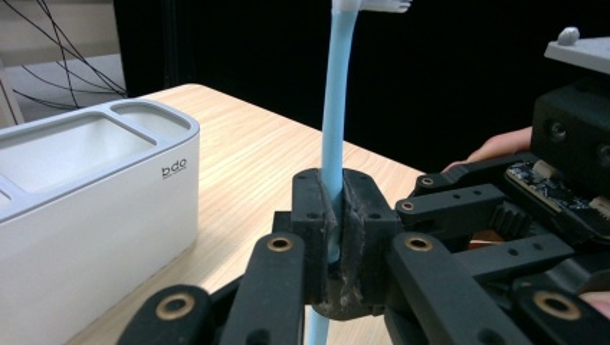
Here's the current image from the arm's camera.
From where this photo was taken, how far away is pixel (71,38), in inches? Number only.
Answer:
50.5
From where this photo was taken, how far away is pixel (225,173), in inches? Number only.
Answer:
14.4
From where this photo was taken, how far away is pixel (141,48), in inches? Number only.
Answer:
45.3
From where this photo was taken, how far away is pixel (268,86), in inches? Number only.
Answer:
37.4
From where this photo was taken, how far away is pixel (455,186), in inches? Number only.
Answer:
5.8
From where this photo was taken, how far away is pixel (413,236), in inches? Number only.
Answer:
2.9
